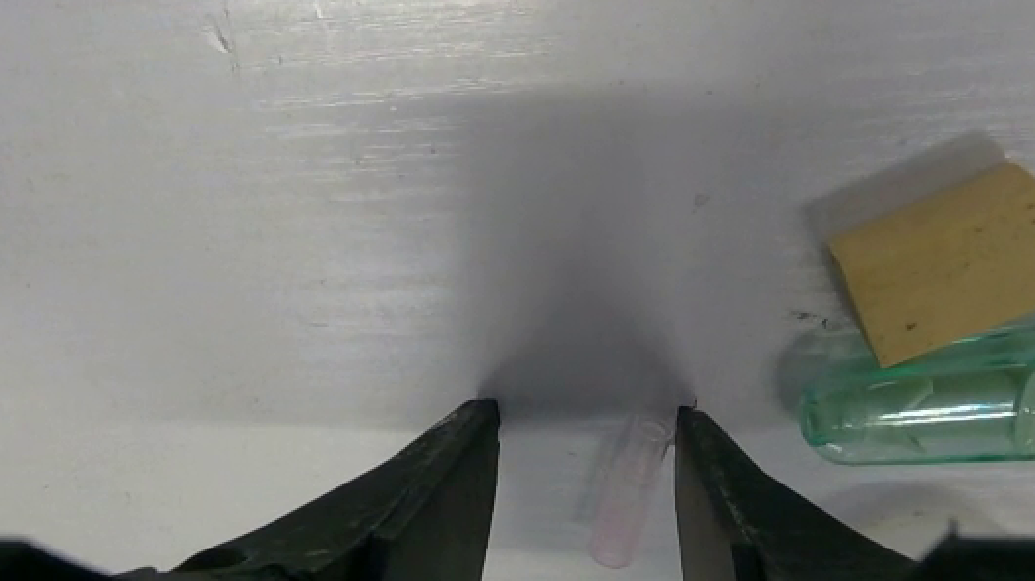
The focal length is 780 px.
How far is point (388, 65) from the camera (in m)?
0.120
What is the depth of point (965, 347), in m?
0.136
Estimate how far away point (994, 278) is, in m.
0.123
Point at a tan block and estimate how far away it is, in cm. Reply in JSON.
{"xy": [963, 260], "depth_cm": 12.2}
